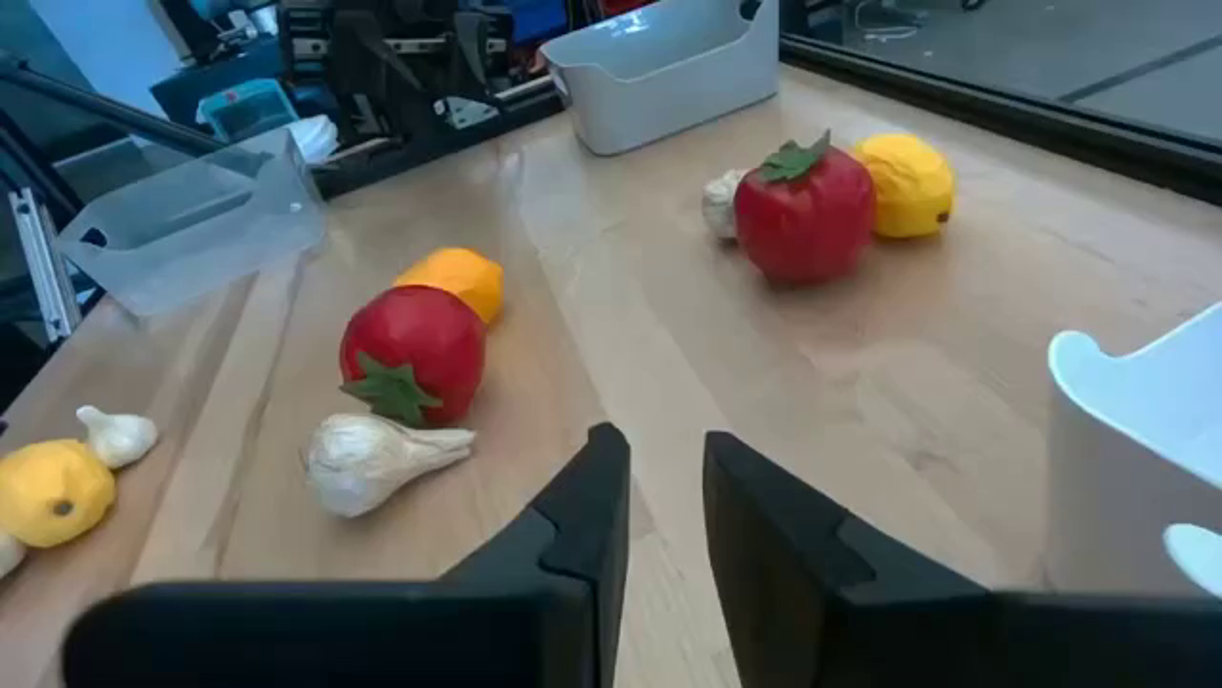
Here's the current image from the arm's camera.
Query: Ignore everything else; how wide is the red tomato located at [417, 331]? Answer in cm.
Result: 7 centimetres
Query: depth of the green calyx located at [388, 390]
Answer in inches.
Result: 11 inches
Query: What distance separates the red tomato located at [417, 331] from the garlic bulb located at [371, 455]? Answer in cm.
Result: 6 centimetres
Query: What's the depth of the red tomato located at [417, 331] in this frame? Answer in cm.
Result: 28 centimetres
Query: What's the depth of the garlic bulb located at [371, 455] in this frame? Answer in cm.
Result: 26 centimetres
